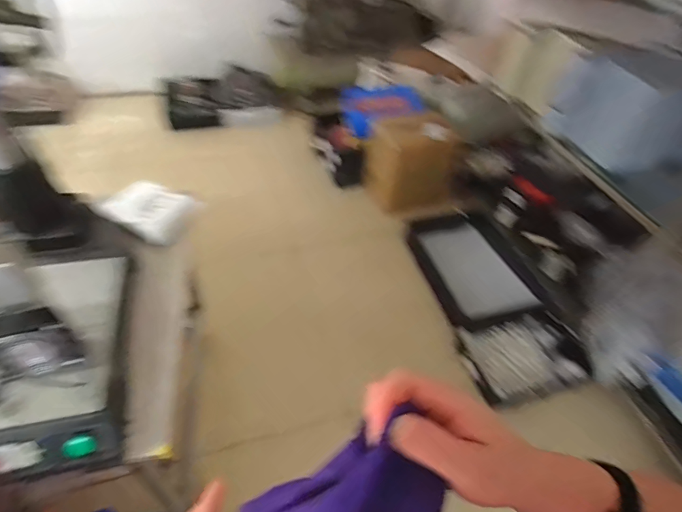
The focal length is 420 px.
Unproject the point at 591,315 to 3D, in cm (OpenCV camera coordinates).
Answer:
(95.7, 22.7, 162.2)

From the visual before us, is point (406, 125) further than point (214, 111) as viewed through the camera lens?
No

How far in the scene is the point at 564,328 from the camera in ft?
5.516

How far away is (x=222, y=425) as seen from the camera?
1.380 m

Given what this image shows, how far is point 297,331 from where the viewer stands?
1.419m

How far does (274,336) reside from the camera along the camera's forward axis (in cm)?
142.1

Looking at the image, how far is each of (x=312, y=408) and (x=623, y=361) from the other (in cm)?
109.2

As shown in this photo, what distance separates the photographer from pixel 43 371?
0.695 m

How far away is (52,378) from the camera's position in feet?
2.267

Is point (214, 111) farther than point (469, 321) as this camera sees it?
Yes

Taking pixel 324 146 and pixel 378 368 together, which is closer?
pixel 378 368

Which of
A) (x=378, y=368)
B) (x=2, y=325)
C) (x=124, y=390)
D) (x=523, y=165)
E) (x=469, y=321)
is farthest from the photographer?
(x=523, y=165)

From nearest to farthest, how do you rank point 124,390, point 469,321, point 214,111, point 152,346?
point 124,390 → point 152,346 → point 469,321 → point 214,111

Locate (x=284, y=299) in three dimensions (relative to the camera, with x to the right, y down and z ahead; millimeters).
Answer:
(-188, 147, 1420)

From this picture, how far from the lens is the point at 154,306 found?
95.8 centimetres

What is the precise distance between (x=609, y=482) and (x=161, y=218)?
1.016 meters

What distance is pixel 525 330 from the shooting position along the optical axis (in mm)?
1704

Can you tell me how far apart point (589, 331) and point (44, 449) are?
1.705 metres

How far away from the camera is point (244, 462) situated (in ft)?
4.491

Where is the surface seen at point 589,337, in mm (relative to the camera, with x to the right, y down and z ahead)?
(946, 309, 1617)

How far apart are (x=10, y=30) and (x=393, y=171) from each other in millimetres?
1654

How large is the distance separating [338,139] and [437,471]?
2.155 metres

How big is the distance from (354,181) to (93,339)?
171.2 centimetres
